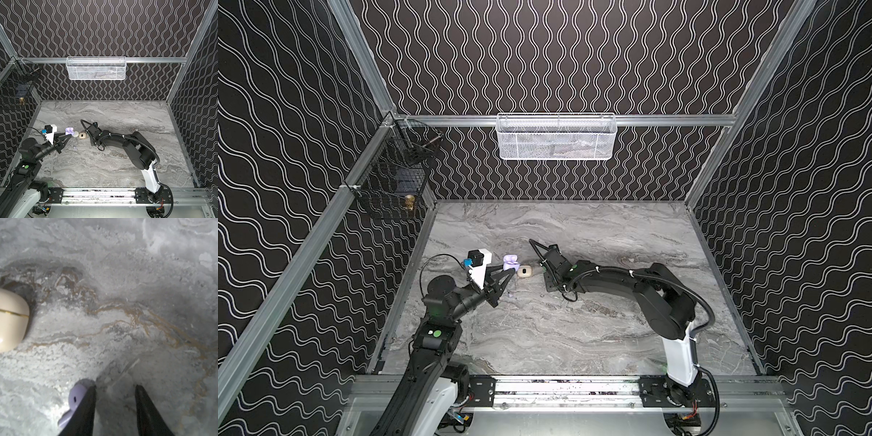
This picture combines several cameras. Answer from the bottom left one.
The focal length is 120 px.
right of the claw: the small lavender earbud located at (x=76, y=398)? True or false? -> False
